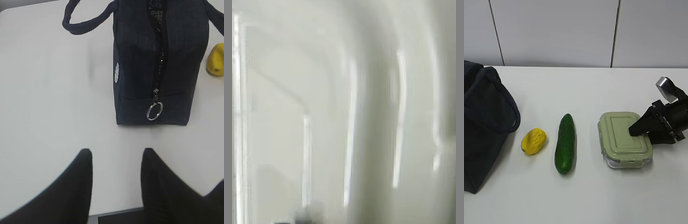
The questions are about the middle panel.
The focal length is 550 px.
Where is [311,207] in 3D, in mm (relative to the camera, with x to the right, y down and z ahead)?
(-6, 19, 112)

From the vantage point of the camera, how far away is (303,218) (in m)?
0.117

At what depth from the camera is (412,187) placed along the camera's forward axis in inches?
3.46

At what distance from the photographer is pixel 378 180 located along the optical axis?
0.303 feet

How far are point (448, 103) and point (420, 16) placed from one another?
0.014 metres

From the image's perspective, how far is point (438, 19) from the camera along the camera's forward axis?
0.081 metres

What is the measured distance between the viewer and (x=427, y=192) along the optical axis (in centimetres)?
8.6

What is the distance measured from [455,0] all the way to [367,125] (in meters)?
0.024

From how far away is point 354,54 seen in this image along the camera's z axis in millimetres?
90

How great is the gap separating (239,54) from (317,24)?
45 mm

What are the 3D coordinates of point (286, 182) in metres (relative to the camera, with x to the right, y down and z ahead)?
(-0.013, 0.016, 0.125)

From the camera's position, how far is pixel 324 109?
0.102m

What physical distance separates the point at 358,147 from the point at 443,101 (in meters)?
0.018

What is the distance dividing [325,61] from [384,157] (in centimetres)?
2.0

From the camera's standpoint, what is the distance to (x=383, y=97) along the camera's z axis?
89mm

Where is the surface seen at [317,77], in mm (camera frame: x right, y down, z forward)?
(-5, -6, 103)

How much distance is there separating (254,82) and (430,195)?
0.061m

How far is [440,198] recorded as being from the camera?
8.5 centimetres
